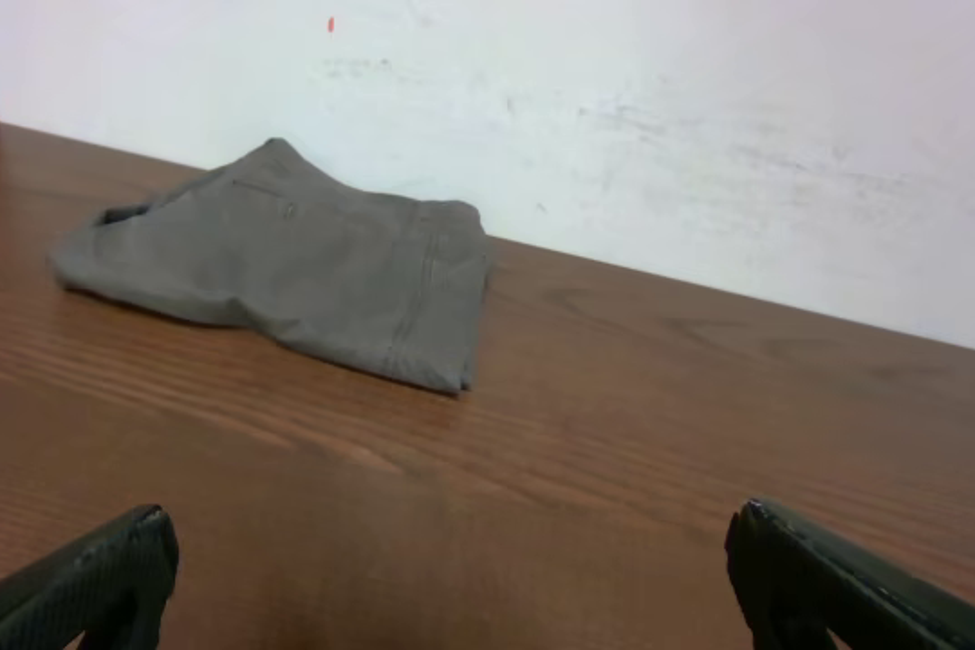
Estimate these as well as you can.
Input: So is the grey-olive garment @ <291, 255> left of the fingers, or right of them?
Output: left
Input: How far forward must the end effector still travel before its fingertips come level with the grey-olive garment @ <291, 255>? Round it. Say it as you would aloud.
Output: thirty-two centimetres
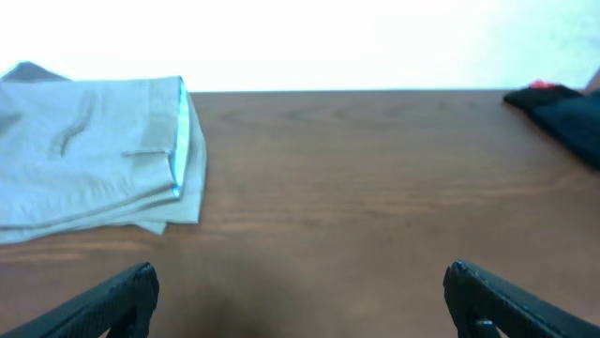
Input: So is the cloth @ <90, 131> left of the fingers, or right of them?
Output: left
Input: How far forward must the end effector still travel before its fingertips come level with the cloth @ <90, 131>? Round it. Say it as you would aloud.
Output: twenty-six centimetres
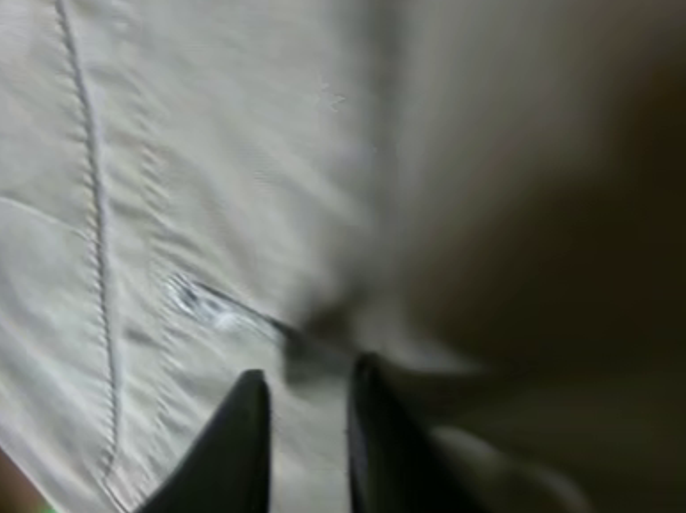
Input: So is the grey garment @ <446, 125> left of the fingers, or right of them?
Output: right
